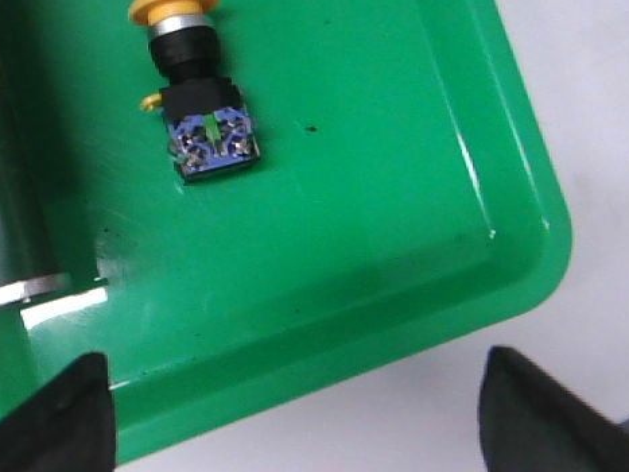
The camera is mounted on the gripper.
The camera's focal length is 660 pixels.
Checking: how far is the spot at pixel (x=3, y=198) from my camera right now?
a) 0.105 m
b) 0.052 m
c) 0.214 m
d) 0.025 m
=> c
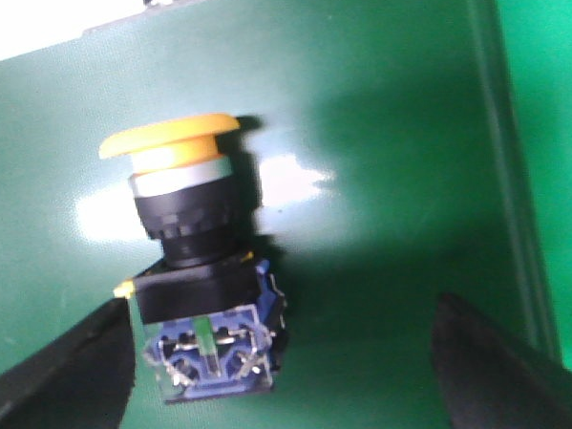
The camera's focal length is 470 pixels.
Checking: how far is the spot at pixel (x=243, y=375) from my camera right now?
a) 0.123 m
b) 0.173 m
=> a
